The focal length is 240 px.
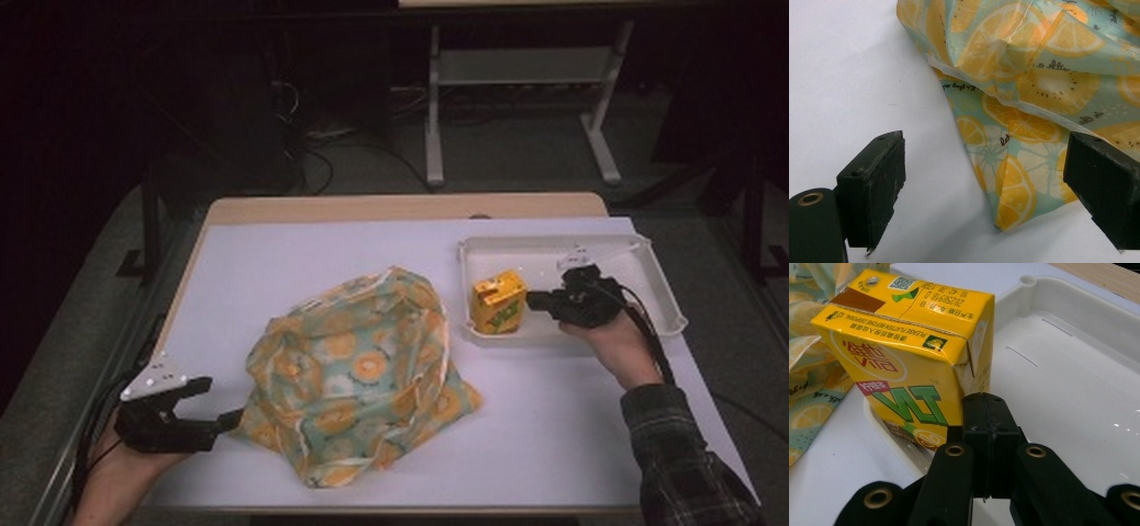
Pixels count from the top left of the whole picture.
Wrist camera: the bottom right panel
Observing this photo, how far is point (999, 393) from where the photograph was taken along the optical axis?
200mm

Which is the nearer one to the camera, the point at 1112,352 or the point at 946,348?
the point at 946,348

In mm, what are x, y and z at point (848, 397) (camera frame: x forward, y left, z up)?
(201, 99, -2)

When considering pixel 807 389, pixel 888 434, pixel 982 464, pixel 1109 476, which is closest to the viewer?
pixel 982 464

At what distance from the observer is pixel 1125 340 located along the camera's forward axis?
21.0 centimetres

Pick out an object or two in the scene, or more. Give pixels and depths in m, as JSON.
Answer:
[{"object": "yellow juice carton", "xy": [907, 366], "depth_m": 0.092}]

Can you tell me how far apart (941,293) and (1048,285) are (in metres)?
0.17

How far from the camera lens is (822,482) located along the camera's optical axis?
16.4 centimetres

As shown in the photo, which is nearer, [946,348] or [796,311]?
[946,348]

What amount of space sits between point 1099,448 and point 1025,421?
5.4 cm

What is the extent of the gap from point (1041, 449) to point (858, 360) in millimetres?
79

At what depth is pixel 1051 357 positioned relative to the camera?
219mm

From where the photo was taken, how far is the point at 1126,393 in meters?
0.20

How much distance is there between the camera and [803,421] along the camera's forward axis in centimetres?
17.2

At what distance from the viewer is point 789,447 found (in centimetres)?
16.5

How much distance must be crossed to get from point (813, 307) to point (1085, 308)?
8.83 inches

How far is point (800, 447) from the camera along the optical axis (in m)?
0.17

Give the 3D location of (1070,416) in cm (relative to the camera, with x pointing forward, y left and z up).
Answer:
(18.7, -8.2, -1.7)
